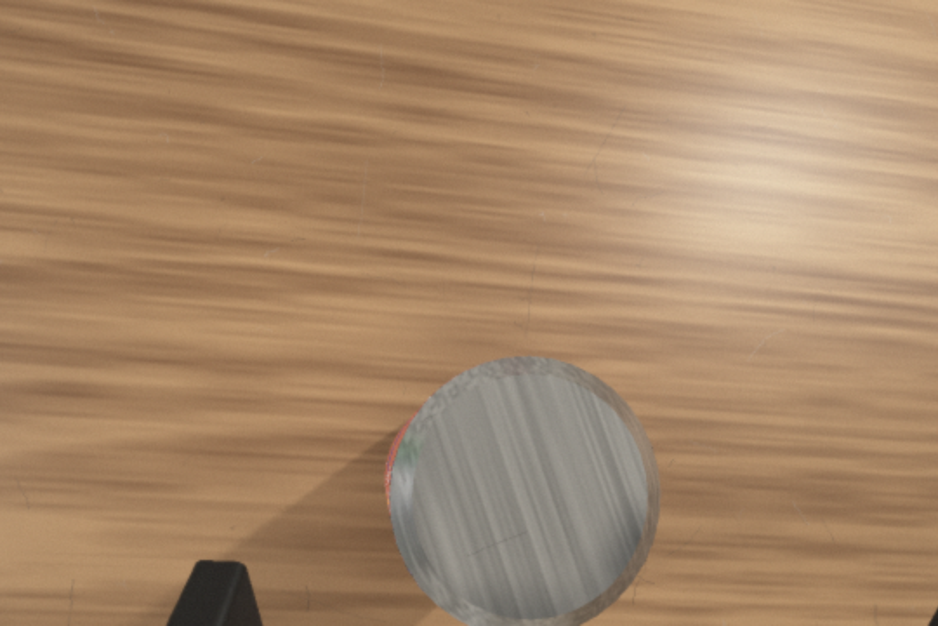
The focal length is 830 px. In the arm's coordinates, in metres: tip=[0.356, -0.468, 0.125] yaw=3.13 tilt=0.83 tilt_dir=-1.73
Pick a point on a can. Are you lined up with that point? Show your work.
Can: at (523, 494)
Spot straight below the gripper: (522, 565)
Gap right in the image ≈ -0.001 m
Gap up in the image ≈ 0.013 m
Image right, in the arm's axes = (cos(yaw), sin(yaw)) = (cos(3.13), sin(3.13)) = (-1.000, 0.012)
Image up, in the arm's axes = (-sin(yaw), cos(yaw)) = (-0.012, -1.000)
Move = gap right × image right + gap up × image up = -0.001 × (-1.000, 0.012) + 0.013 × (-0.012, -1.000) = (0.001, -0.013) m
Target = tip + move = (0.356, -0.468) + (0.001, -0.013) = (0.357, -0.481) m
Distance to move = √(0.001² + (-0.013)²) = 0.013 m
Lined up (within 0.02 m)? 0.013 < 0.02, so yes
